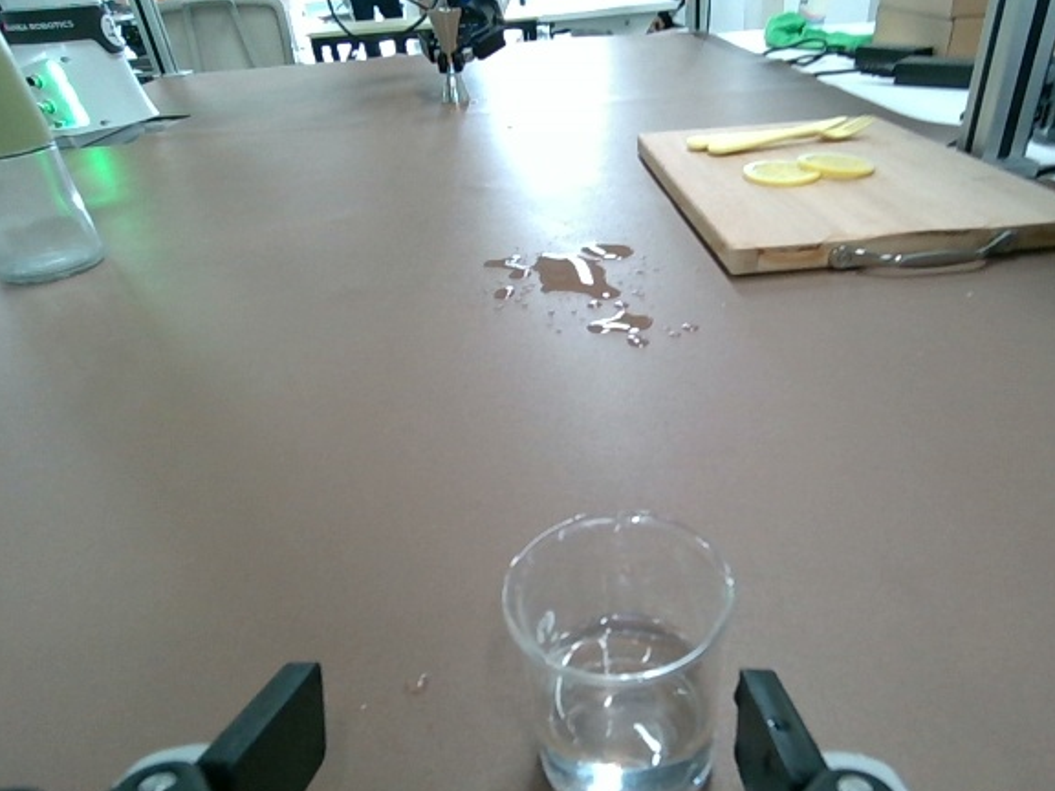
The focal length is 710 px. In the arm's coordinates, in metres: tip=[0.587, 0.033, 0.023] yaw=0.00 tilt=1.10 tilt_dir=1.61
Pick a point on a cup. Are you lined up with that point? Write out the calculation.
Cup: pixel (618, 603)
Spot straight below the gripper: (544, 725)
Gap right in the picture ≈ 0.020 m
Gap up in the picture ≈ 0.047 m
Picture right, in the arm's axes = (cos(yaw), sin(yaw)) = (cos(0.00), sin(0.00)) = (1.000, 0.000)
Picture up, in the arm's axes = (-sin(yaw), cos(yaw)) = (0.000, 1.000)
Move = gap right × picture right + gap up × picture up = 0.020 × (1.000, 0.000) + 0.047 × (0.000, 1.000) = (0.020, 0.047) m
Target = tip + move = (0.587, 0.033) + (0.020, 0.047) = (0.607, 0.080) m
Distance to move = √(0.020² + 0.047²) = 0.051 m
Lined up (within 0.02 m)? 0.051 ≥ 0.02, so no
